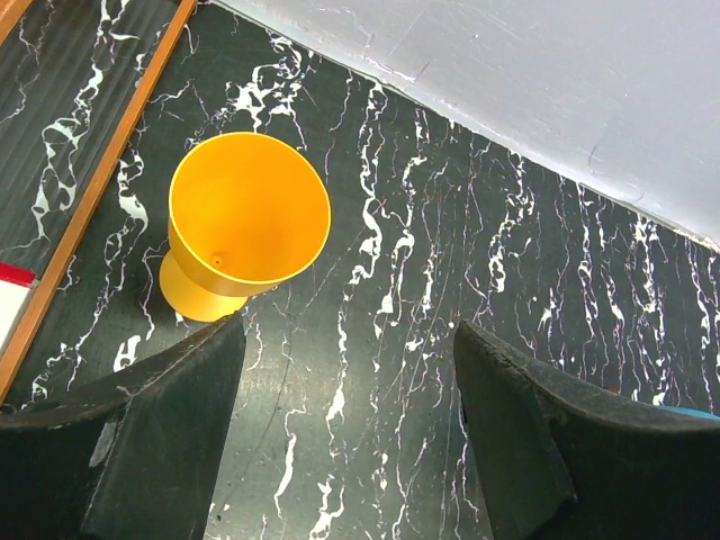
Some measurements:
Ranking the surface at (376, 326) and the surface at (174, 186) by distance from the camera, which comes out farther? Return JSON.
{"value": "surface at (376, 326)"}

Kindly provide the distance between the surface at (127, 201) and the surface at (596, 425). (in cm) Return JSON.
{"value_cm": 37.2}

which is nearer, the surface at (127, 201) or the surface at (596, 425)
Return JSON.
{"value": "surface at (596, 425)"}

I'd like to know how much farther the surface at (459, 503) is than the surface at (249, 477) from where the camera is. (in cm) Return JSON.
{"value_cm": 7.8}

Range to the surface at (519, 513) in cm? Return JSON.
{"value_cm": 8.9}

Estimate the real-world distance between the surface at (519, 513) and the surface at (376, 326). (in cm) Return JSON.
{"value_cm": 34.1}

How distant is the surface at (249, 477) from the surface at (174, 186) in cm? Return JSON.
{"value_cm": 24.5}

